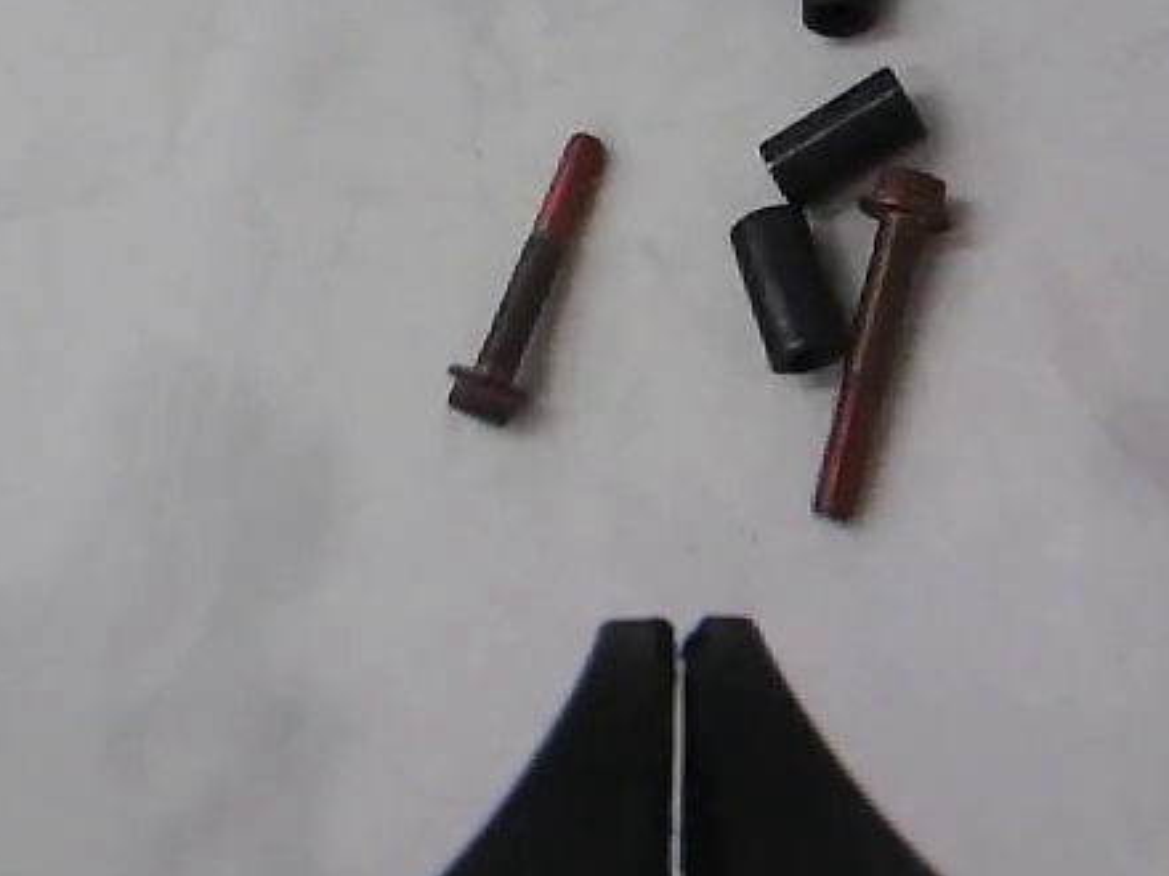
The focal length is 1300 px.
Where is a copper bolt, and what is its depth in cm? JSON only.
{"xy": [909, 200], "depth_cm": 27.8}
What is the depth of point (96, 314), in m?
0.377
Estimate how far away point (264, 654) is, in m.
0.318
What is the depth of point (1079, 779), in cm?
24.1
